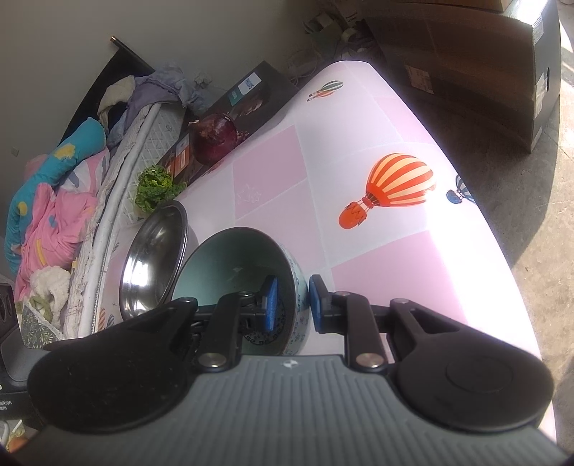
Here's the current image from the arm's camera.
How much distance lies between the stainless steel bowl near (154, 261) and pixel (244, 14), point to point? [cm] Leave out the unit.
=> 155.2
I need to know which of the red onion near (214, 138) and the stainless steel bowl near (154, 261) is farther from the camera.
=> red onion
Is the green ceramic bowl near (233, 261) at a shallower depth than pixel (171, 252)? (yes/no)
=> Yes.
Please determine how far apart the green ceramic bowl near (233, 261) and the red onion near (214, 138) are. [cm] Leave out the unit.
=> 32.8
In this picture, how far from the camera is pixel (244, 14)? [cm] Leave out the unit.
=> 123.8
In terms of distance from the camera, does pixel (133, 166) exceed the pink balloon-print tablecloth near (358, 251)? (yes/no)
=> Yes.
Which is farther out, pixel (440, 156) or pixel (222, 276)?
=> pixel (440, 156)
Which is nearer to us in this shot, pixel (358, 249) or pixel (133, 65)?
=> pixel (358, 249)
